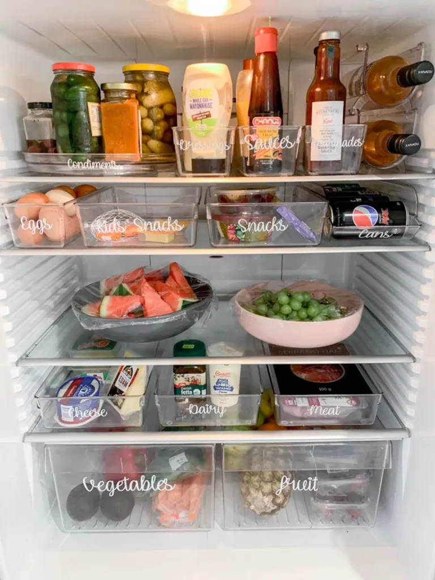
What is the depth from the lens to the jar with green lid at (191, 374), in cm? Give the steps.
Edge pixels: (197, 340), (198, 402)
Actual size parallel to the image plane ~ 16.0 cm
Size in pixels = sqrt((198 - 197)**2 + (402 - 340)**2) = 62 px
Focal length ~ 470 px
Depth = focal length * actual size / size in pixels = 470 * 16.0 / 62 = 121.3 cm
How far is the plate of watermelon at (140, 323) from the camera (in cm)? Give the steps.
Edge pixels: (80, 324), (210, 283)
Actual size parallel to the image plane ~ 34.9 cm
Size in pixels = sqrt((210 - 80)**2 + (324 - 283)**2) = 136 px
Depth = focal length * actual size / size in pixels = 470 * 34.9 / 136 = 120.6 cm
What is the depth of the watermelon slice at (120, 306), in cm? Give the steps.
Edge pixels: (99, 306), (141, 306)
Actual size parallel to the image plane ~ 10.5 cm
Size in pixels = 141 - 99 = 42 px
Depth = focal length * actual size / size in pixels = 470 * 10.5 / 42 = 117.5 cm
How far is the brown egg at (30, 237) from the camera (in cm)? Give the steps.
Edge pixels: (17, 236), (43, 236)
Actual size parallel to the image plane ~ 5.8 cm
Size in pixels = 43 - 17 = 26 px
Depth = focal length * actual size / size in pixels = 470 * 5.8 / 26 = 104.8 cm
